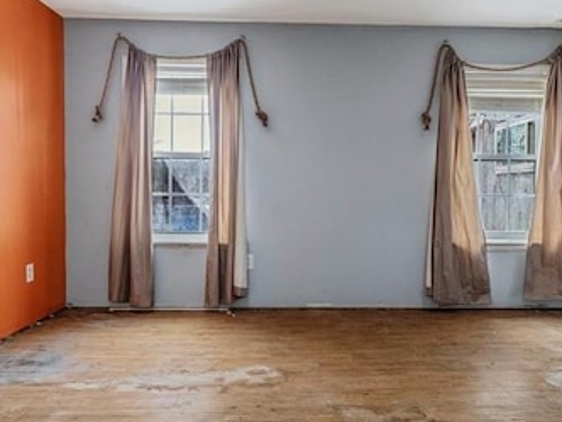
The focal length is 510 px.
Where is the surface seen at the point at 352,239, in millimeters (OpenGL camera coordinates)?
(590, -231, -4113)

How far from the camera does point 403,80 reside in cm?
407

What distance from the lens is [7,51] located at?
11.0ft

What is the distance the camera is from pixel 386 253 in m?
4.11

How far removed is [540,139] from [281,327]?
8.44 ft

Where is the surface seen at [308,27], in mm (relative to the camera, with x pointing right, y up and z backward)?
(232, 1464, -4072)

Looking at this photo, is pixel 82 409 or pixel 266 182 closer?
pixel 82 409

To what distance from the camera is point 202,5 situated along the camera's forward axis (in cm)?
371

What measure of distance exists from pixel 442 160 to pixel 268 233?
4.94ft

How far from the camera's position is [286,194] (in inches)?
162

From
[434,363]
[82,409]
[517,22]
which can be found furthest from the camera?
[517,22]

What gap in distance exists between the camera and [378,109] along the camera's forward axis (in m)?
4.08

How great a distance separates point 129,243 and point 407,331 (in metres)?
2.20

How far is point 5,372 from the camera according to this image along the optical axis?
2774 millimetres

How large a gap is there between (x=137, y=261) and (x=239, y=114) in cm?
139

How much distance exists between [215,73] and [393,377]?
2.63m

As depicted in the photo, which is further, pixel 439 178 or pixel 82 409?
pixel 439 178

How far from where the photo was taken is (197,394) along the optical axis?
2462 mm

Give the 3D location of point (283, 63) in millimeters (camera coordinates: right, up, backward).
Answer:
(29, 1178, -4082)

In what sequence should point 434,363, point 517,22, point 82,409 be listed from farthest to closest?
point 517,22 > point 434,363 > point 82,409

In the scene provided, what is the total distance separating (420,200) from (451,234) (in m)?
0.36

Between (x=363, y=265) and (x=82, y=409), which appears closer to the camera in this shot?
(x=82, y=409)

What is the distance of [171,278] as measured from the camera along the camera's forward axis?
4.15 meters
